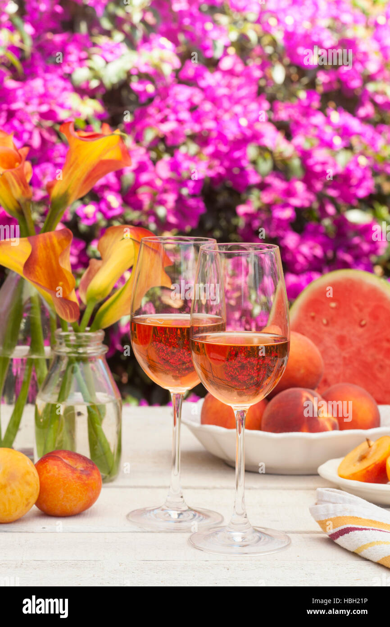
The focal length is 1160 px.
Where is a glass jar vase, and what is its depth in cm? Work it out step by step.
Position in the image: (80, 403)
Edge pixels: (71, 332), (104, 481)
Apparent span = sqrt((104 - 71)**2 + (481 - 332)**2) = 153 px
Real span ~ 12.8 cm
Depth = focal length * real span / apparent span = 1160 * 12.8 / 153 = 97.0 cm
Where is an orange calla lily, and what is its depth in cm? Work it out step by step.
Position in the image: (83, 165)
Edge pixels: (43, 228), (111, 130)
Apparent span = sqrt((111 - 43)**2 + (228 - 130)**2) = 119 px
Real span ~ 9.9 cm
Depth = focal length * real span / apparent span = 1160 * 9.9 / 119 = 96.5 cm
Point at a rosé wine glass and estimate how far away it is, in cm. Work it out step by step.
Position in the image: (240, 363)
Edge pixels: (240, 243), (240, 554)
Apparent span = 554 - 243 = 311 px
Real span ~ 21.8 cm
Depth = focal length * real span / apparent span = 1160 * 21.8 / 311 = 81.3 cm
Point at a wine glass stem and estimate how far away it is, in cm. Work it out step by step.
Position in the image: (239, 501)
Edge pixels: (239, 530), (240, 408)
Apparent span = sqrt((240 - 239)**2 + (530 - 408)**2) = 122 px
Real span ~ 8.7 cm
Depth = focal length * real span / apparent span = 1160 * 8.7 / 122 = 82.7 cm
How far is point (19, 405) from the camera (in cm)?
99.5
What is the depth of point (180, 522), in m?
0.872
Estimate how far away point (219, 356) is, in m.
0.808
